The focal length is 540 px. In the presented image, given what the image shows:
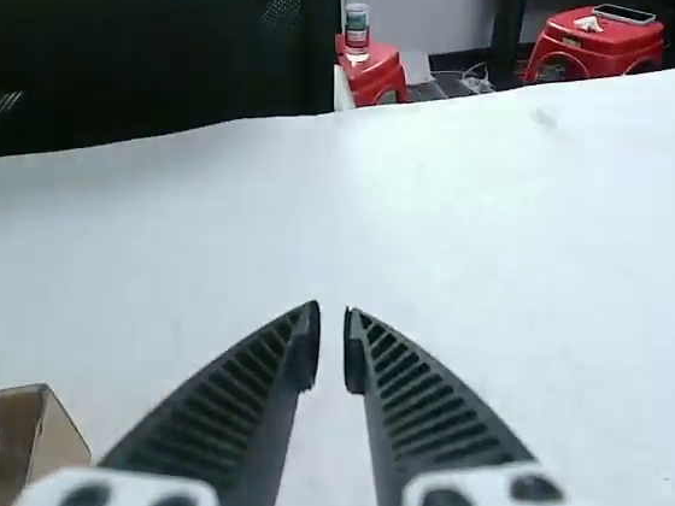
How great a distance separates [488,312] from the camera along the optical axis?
0.975 feet

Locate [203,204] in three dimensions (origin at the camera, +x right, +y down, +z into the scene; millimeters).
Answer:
(-94, -34, 384)

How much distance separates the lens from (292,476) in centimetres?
23.2

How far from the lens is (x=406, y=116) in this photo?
0.478 meters

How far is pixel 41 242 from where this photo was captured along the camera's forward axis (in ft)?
1.169

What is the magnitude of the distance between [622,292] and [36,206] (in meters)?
0.383

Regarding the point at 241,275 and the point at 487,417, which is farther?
the point at 241,275

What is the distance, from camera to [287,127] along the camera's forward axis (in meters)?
0.470

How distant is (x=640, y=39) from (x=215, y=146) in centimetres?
147.9

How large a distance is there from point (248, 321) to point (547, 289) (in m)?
0.170

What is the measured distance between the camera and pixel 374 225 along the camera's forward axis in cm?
35.9

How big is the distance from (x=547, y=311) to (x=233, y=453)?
0.815 ft

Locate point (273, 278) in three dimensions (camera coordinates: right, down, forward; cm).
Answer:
(-3.8, 1.5, 32.4)

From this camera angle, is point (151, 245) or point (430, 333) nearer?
point (430, 333)

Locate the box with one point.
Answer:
(6, 439)

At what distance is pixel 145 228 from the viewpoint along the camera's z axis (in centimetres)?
36.5

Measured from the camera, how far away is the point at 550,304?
300mm

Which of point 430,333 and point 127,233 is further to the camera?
point 127,233
